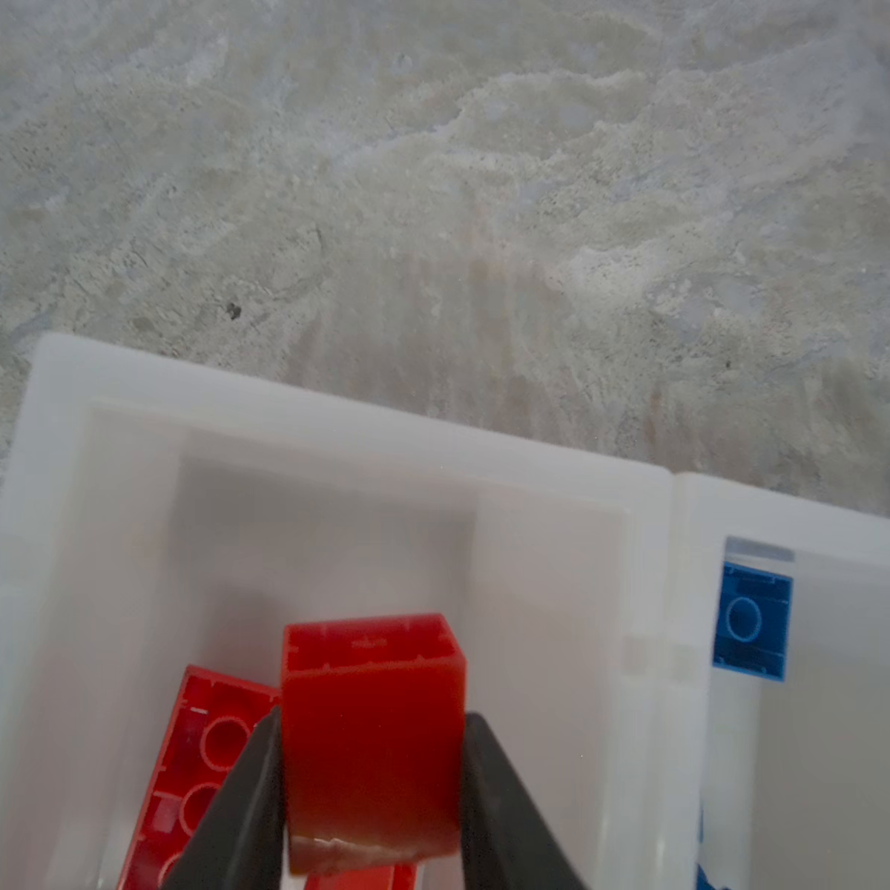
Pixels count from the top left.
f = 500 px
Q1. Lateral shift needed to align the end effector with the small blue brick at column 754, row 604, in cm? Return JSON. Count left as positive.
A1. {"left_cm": -12.7}

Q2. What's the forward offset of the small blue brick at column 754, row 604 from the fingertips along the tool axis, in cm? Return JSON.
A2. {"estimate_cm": 6.3}

